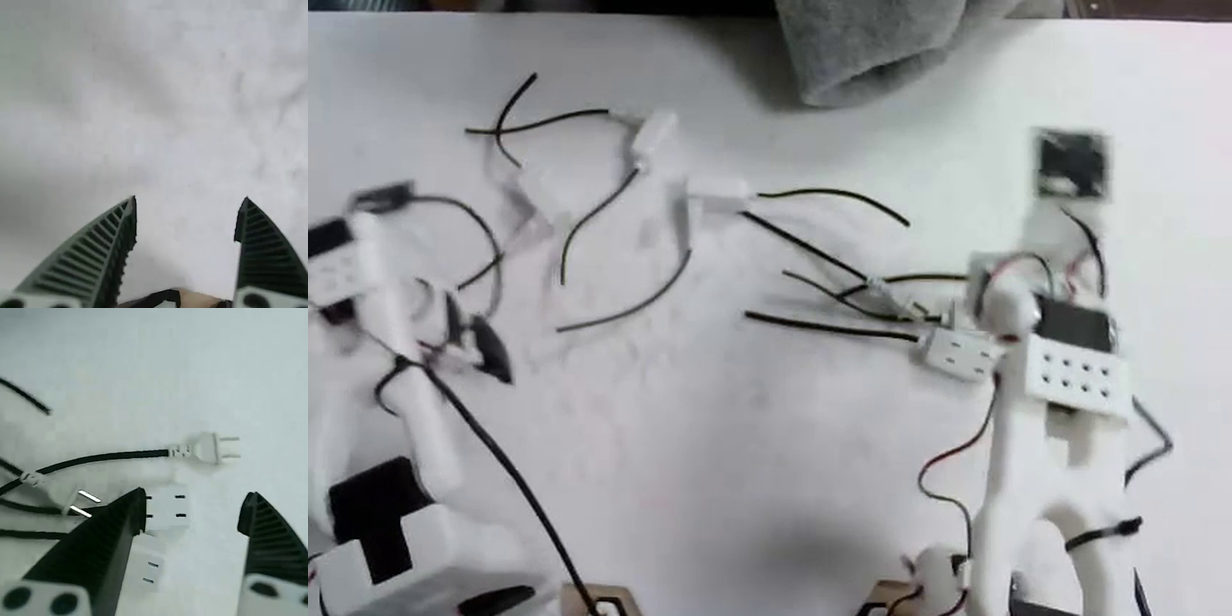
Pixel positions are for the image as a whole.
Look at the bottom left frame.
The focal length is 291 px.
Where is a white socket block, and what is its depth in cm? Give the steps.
Position in the image: (168, 508)
Endpoints: (166, 485), (167, 530)
Size in the image = sqrt((167 - 166)**2 + (530 - 485)**2) = 45 px
Actual size ~ 3.0 cm
Distance = focal length * actual size / size in the image = 291 * 3.0 / 45 = 19.4 cm
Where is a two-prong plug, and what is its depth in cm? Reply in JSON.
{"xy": [210, 448], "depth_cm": 21.4}
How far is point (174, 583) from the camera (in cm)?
20.5
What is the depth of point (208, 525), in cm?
21.4
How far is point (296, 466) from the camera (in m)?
0.228
